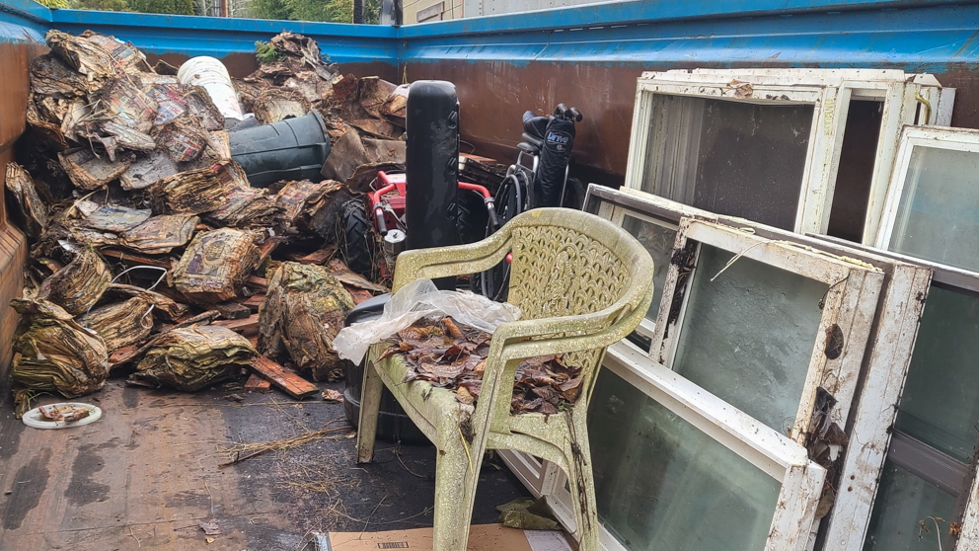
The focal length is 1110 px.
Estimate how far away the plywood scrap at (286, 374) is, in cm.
398.5
